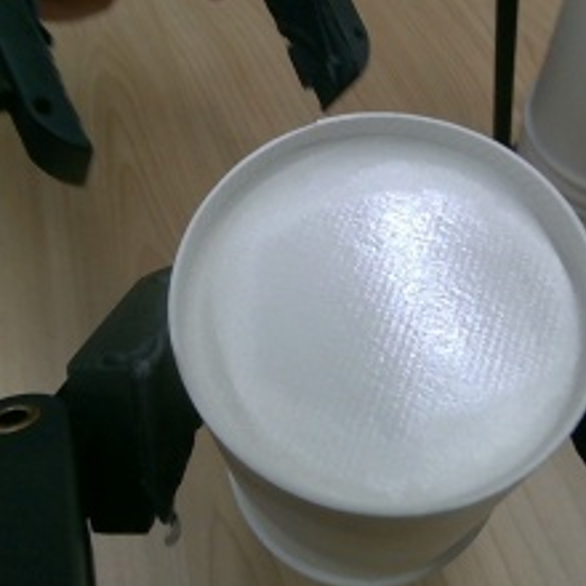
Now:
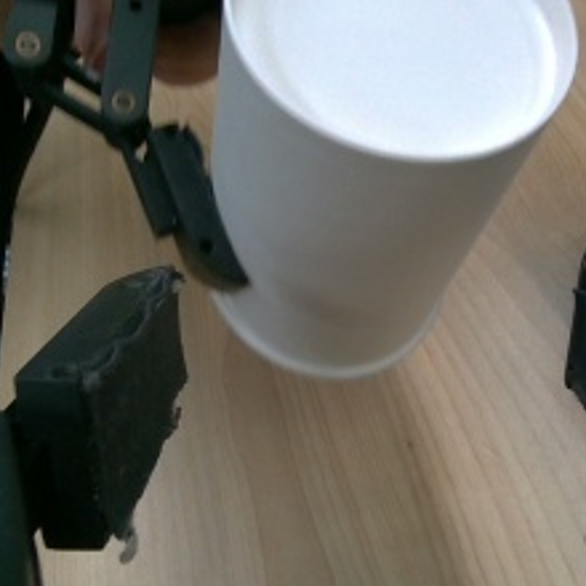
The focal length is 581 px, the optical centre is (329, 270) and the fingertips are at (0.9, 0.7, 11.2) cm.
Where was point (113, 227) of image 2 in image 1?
[15, 165]
